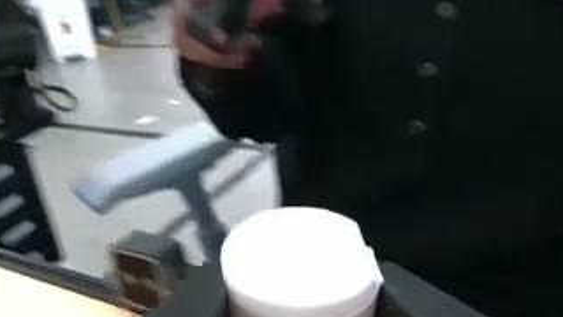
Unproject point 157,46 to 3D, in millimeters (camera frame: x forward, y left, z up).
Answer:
(4786, 1046, 931)

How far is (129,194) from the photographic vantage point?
2.340ft

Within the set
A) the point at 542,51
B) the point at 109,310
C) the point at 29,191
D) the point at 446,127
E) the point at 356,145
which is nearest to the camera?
the point at 109,310

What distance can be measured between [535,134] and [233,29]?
1.023 ft

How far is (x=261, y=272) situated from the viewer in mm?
92

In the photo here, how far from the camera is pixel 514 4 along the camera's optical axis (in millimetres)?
495

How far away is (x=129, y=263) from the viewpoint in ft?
1.206

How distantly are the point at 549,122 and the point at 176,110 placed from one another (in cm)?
300.2

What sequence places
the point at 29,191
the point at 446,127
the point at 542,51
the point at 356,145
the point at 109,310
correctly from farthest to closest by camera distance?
the point at 29,191 > the point at 356,145 > the point at 446,127 > the point at 542,51 > the point at 109,310

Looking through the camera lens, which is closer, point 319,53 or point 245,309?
point 245,309

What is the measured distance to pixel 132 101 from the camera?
3677 millimetres

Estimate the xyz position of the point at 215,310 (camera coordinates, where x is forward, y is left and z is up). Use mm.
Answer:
(83, 10, -23)

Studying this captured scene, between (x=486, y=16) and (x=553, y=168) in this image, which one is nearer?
(x=486, y=16)

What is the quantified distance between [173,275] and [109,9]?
5.176 m

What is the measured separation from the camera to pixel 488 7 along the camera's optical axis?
500 mm

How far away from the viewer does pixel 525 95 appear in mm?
513

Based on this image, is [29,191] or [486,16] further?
[29,191]

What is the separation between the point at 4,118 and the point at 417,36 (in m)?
0.555

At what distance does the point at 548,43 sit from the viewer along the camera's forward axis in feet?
1.632

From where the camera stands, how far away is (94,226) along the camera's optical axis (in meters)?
2.207

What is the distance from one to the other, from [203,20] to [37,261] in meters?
0.258

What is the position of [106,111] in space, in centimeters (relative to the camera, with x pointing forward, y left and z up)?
(356.1, 110.8, 29.2)

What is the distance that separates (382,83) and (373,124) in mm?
42
